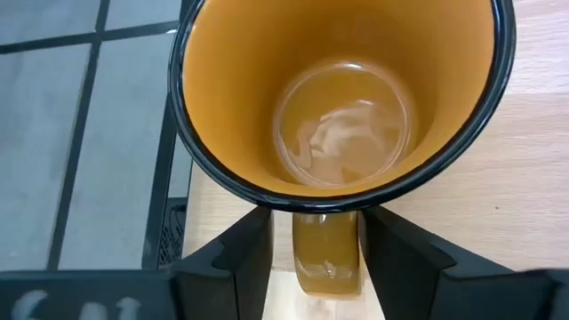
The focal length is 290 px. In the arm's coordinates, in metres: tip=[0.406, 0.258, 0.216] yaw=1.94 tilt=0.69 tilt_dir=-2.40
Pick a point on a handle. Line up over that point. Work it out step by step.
Handle: at (328, 258)
Where the gripper would land: (313, 213)
Error right in the picture ≈ 0.005 m
Error up in the picture ≈ -0.016 m
Picture right, in the arm's axes = (cos(yaw), sin(yaw)) = (cos(1.94), sin(1.94)) = (-0.361, 0.933)
Picture up, in the arm's axes = (-sin(yaw), cos(yaw)) = (-0.933, -0.361)
Move = error right × picture right + error up × picture up = 0.005 × (-0.361, 0.933) + (-0.016) × (-0.933, -0.361) = (0.013, 0.010) m
Goal = tip + move = (0.406, 0.258) + (0.013, 0.010) = (0.419, 0.268) m
Length of the move = √(0.013² + 0.010²) = 0.016 m
Already lined up (within 0.02 m)? 0.016 < 0.02, so yes
